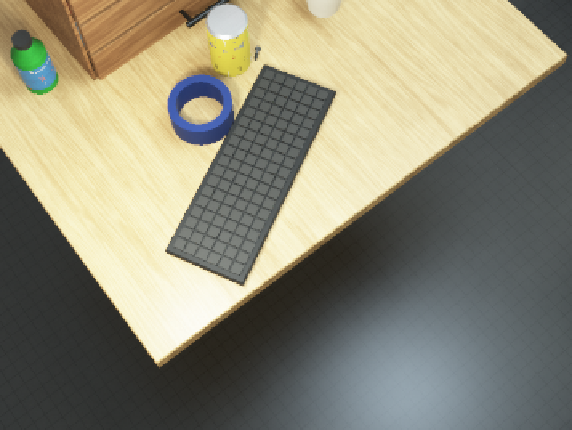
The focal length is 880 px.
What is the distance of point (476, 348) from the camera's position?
6.312 feet

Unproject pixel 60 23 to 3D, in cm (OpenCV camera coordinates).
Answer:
(-35.8, -30.4, 137.5)

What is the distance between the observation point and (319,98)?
4.657 feet

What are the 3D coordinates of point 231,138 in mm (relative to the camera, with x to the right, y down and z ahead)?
(-87, -121, 1392)

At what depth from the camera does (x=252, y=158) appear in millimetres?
1379

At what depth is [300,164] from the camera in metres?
1.379

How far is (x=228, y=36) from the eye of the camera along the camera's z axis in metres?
1.342

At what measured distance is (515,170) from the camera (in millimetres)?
2081

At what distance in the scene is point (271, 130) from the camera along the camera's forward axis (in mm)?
1400

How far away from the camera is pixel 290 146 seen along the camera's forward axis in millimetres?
1390

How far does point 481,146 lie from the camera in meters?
2.105

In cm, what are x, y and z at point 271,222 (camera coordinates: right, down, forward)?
(-2.2, 1.0, 134.2)
